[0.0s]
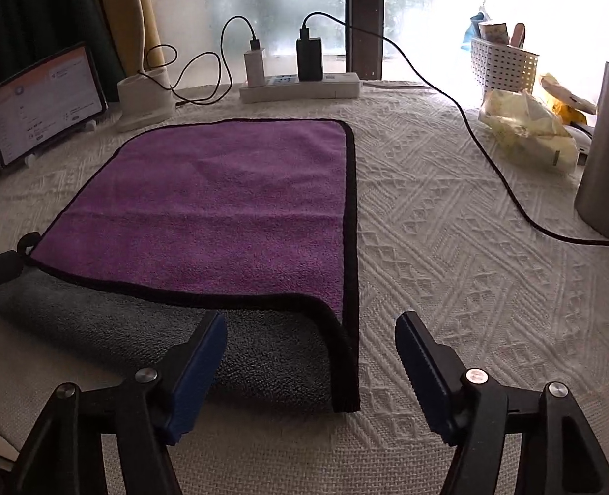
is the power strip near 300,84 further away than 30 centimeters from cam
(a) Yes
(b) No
a
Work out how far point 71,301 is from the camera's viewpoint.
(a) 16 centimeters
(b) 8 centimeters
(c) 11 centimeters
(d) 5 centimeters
a
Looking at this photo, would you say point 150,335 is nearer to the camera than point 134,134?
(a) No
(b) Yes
b
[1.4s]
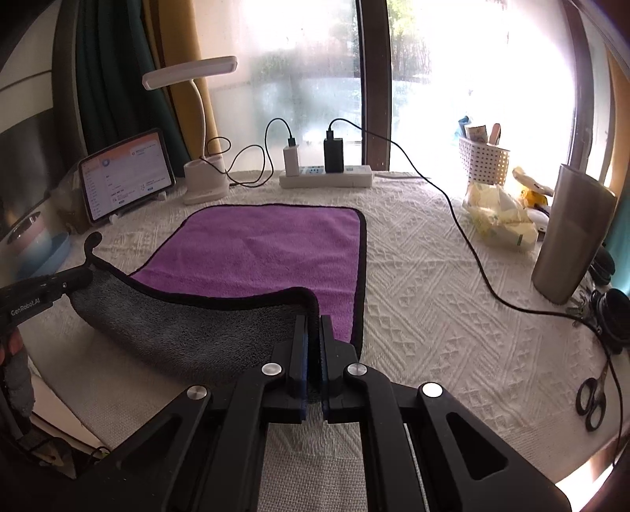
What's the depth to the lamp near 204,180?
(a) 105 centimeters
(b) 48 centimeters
b
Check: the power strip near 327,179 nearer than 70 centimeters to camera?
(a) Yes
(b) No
a
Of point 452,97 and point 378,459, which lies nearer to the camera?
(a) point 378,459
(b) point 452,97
a
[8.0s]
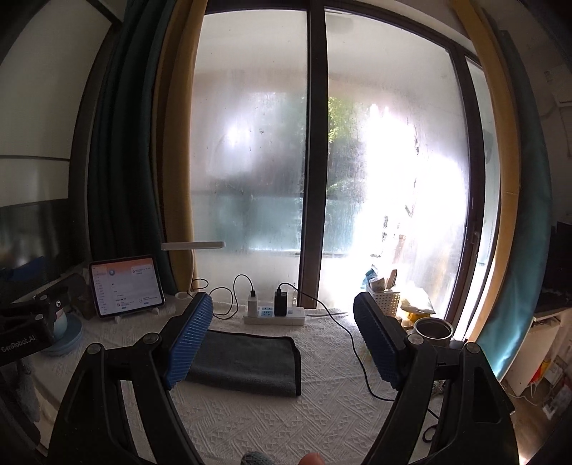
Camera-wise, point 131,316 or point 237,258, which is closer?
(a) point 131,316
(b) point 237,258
a
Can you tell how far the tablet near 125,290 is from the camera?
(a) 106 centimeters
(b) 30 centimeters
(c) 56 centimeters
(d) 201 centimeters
c
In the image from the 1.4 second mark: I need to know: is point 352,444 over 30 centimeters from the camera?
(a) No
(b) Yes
a
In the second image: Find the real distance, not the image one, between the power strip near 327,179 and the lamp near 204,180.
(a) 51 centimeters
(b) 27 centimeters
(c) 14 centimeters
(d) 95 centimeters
b
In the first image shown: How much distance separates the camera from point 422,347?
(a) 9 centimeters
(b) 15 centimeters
a
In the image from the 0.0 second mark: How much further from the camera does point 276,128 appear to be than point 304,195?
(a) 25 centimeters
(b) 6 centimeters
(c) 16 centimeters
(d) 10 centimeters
d
